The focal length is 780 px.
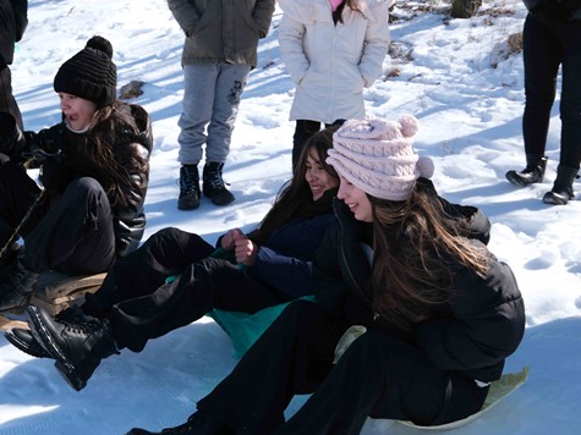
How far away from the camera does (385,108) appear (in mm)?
6865

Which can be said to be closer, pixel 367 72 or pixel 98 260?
pixel 98 260

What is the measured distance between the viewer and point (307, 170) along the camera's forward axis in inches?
132

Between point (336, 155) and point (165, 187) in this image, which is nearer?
point (336, 155)

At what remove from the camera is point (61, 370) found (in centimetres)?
289

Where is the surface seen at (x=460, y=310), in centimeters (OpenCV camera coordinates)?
(54, 29, 247)

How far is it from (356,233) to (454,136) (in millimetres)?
3625

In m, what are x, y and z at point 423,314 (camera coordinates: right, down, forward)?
(0.44, 0.32, 2.57)

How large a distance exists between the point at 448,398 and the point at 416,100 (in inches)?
185

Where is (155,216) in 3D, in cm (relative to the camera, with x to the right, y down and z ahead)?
(-86, 0, 499)

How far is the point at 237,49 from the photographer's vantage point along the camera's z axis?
4.89 m

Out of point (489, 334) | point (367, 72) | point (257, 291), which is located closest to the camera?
point (489, 334)

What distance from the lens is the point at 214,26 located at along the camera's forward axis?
482cm

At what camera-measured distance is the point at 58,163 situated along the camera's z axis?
3712 mm

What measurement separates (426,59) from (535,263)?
419cm

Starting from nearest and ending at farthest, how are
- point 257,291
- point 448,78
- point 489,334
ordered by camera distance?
point 489,334, point 257,291, point 448,78

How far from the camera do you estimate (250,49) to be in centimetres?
497

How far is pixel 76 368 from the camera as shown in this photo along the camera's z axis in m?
2.92

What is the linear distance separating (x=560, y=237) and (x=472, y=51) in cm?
389

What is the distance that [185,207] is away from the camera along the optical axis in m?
5.05

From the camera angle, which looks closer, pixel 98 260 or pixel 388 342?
pixel 388 342

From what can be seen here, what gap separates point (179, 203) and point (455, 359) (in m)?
2.92

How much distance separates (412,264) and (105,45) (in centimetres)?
210
